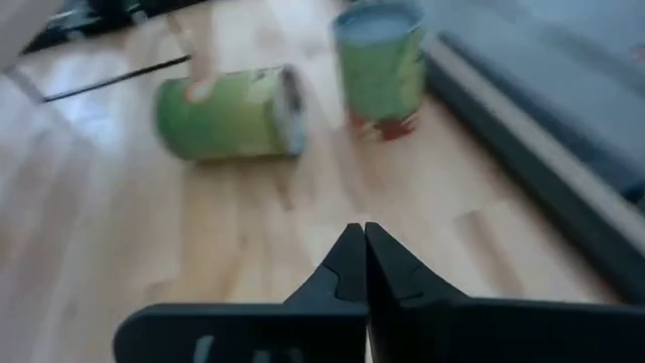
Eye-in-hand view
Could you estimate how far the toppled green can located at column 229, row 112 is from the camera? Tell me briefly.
Somewhere near 0.232 m.
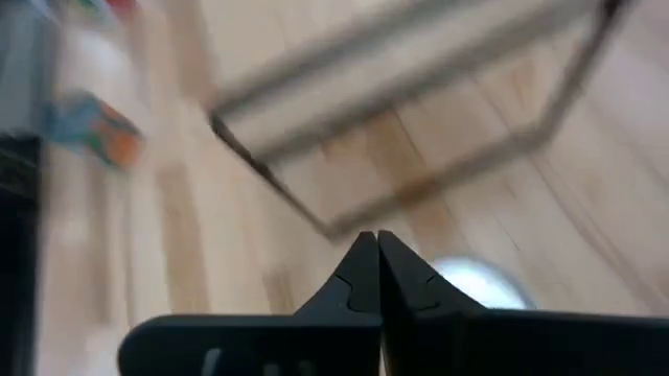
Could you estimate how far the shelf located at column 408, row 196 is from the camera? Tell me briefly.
Somewhere near 0.287 m.
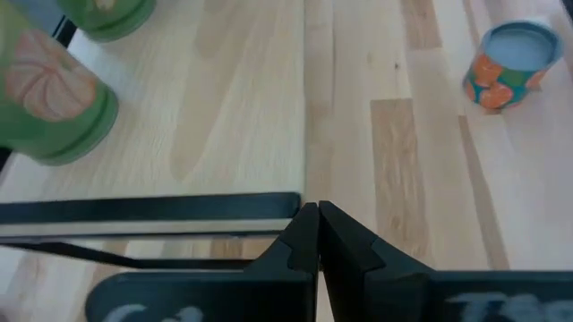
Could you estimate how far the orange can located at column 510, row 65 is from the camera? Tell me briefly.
Somewhere near 0.261 m.
